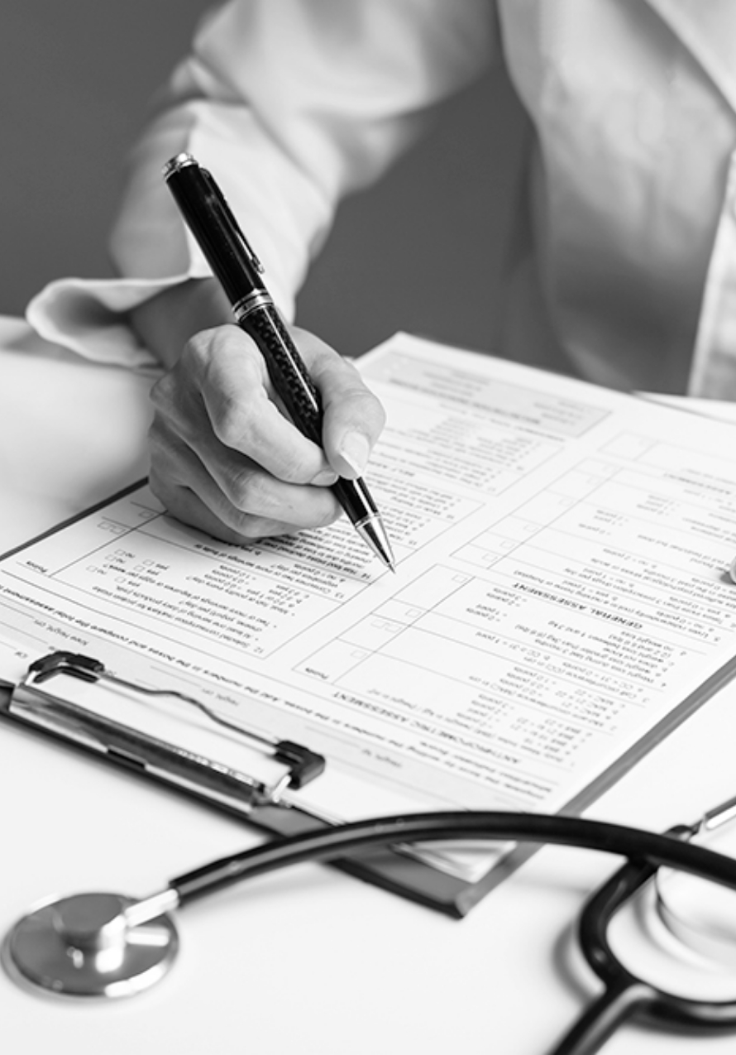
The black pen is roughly 0.4 inches across.
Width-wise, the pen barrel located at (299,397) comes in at 0.4 inches.
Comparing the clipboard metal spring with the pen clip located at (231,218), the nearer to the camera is the clipboard metal spring.
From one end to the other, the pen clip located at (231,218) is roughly 1.5 inches.
